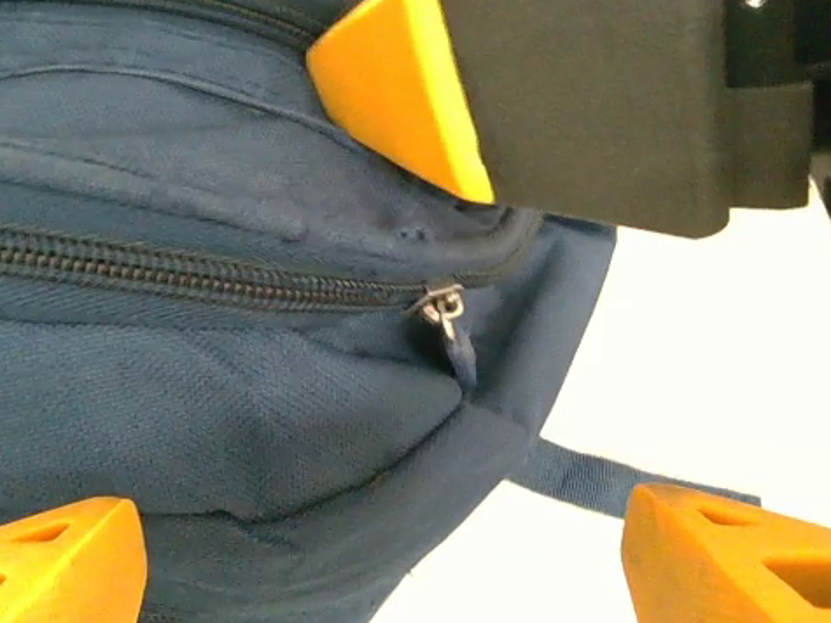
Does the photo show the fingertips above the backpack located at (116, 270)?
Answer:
No.
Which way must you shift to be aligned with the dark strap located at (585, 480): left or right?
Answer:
right
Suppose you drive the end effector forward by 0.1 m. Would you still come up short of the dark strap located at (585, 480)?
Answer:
Yes.
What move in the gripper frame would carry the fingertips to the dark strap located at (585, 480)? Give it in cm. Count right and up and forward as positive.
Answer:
[8.6, -13.3, 15.6]
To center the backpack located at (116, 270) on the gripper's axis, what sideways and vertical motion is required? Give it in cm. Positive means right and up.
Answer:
[-4.3, 2.5]
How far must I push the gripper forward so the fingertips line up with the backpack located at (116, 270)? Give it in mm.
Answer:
30
